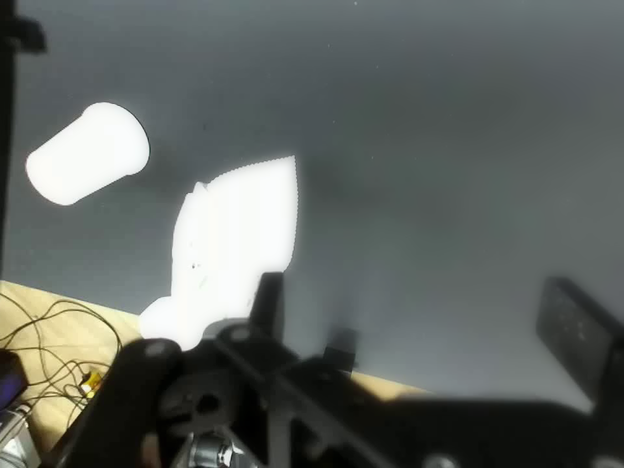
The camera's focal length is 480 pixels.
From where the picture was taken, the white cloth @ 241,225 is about 32.9 cm away.
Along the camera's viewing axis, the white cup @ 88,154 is 50.7 cm out.
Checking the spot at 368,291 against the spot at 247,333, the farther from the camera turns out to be the spot at 368,291.
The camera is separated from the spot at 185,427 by 11.4 cm.
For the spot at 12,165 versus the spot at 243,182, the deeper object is the spot at 12,165.
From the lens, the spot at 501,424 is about 8.8 cm away.
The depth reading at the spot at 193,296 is 32.1 cm.
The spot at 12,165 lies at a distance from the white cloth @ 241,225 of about 48.2 cm.
